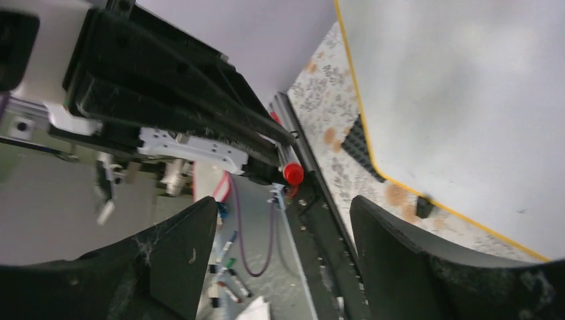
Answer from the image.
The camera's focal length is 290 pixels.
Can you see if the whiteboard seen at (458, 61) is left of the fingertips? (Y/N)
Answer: N
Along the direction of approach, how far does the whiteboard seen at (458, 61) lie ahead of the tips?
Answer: Looks like 139 mm.
